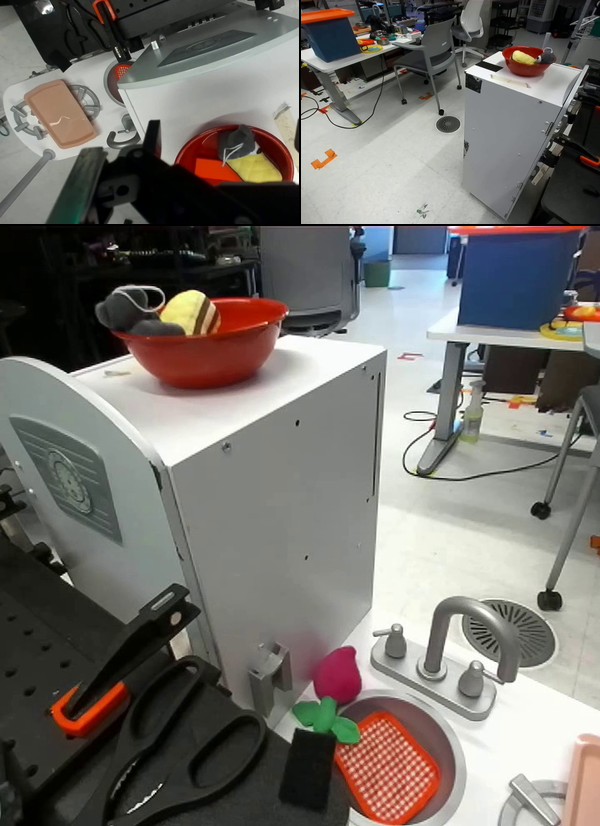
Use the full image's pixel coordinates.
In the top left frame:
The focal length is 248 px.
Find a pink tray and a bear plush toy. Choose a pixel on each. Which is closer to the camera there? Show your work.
Pink tray: pixel (60, 112), depth: about 78.6 cm
Bear plush toy: pixel (239, 140), depth: about 28.6 cm
Comparison: 28.6 < 78.6
Closer: bear plush toy
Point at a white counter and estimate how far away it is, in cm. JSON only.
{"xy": [90, 73], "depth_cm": 75.8}
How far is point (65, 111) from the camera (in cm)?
78.3
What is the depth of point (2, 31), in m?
1.180
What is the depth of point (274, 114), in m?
0.353
